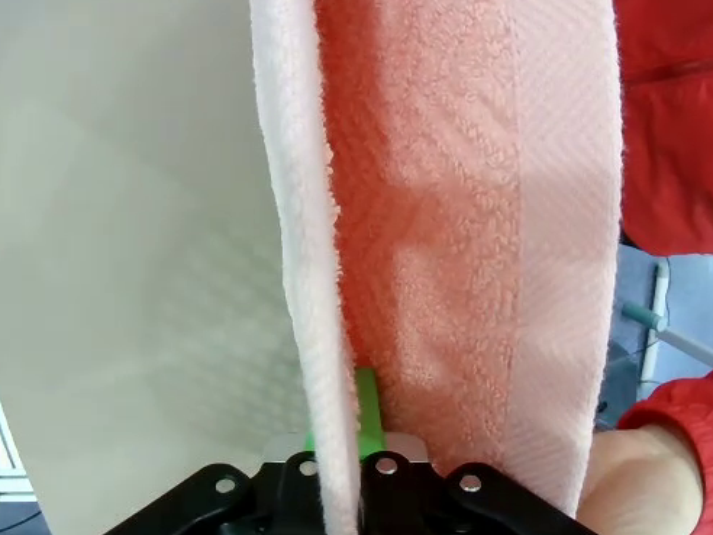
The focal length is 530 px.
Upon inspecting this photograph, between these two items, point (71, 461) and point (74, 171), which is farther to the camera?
point (71, 461)

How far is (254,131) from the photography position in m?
0.437

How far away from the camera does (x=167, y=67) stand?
40.4cm

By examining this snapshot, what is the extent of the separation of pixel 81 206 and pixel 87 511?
0.336 metres

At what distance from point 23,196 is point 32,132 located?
0.188ft

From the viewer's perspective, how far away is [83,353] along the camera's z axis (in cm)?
44.3

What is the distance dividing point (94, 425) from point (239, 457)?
6.05 inches

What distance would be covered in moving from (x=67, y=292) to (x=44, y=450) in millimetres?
181

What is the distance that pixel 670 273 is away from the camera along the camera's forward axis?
5.919 ft

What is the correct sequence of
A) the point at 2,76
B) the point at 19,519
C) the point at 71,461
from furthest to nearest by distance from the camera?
1. the point at 19,519
2. the point at 71,461
3. the point at 2,76

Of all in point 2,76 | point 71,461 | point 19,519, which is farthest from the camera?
point 19,519

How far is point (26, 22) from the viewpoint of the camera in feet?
1.171

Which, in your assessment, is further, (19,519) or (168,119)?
(19,519)

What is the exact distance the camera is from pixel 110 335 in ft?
1.464

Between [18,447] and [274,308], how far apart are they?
0.318 m

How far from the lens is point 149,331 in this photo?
45.5 centimetres

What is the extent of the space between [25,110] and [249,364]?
0.316 meters

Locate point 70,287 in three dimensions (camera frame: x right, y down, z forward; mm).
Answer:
(-258, 19, 425)

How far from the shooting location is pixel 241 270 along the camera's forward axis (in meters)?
0.465

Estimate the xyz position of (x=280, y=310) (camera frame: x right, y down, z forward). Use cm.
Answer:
(-7.0, 4.0, 48.2)

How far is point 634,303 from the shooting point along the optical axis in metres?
1.798

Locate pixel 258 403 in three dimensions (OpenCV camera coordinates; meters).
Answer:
(-0.096, 0.135, 0.502)
